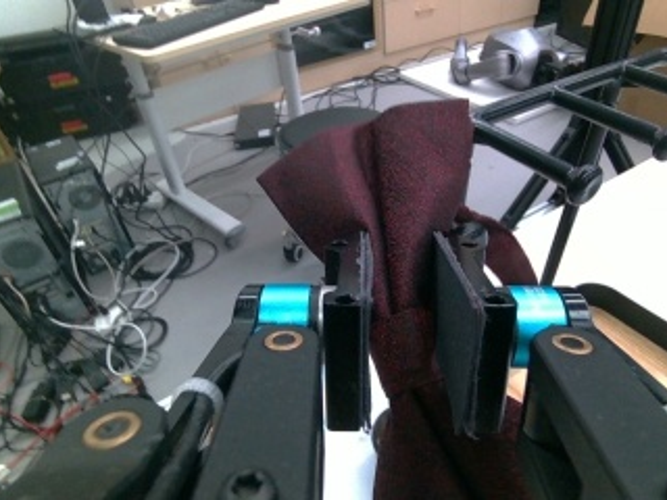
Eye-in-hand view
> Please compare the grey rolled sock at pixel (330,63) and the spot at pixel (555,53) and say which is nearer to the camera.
There isn't a grey rolled sock in this view.
